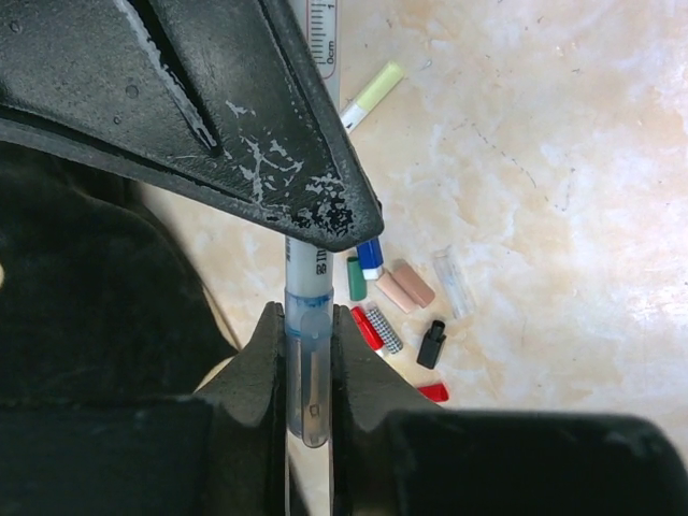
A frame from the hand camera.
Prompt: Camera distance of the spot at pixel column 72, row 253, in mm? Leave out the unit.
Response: 337

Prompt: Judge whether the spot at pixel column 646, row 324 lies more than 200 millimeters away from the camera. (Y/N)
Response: Y

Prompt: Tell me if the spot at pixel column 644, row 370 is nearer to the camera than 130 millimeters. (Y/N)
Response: N

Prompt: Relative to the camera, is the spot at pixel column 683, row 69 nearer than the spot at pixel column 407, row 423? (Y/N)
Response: N

